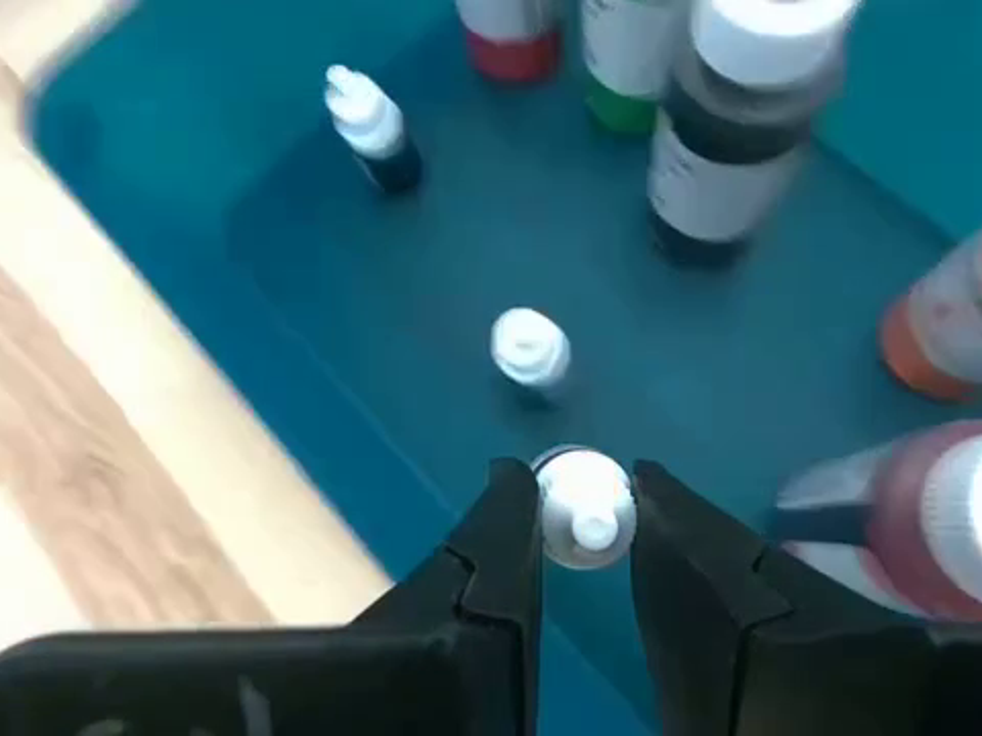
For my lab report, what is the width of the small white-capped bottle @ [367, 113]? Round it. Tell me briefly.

That'd be about 2 cm.

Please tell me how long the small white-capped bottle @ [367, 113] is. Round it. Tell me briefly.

I'd say 5 cm.

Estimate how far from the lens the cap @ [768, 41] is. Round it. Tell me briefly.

It's 11 cm away.

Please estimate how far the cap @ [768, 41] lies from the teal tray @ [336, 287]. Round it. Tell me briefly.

Best guess: 15 cm.

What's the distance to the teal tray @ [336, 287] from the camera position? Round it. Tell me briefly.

About 22 cm from the camera.

